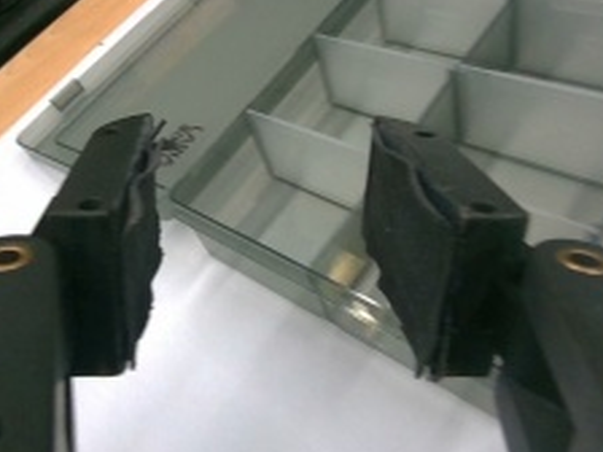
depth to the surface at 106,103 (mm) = 310
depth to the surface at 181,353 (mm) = 222
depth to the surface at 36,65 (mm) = 397
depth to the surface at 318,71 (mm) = 259
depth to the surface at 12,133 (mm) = 324
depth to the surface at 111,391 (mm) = 219
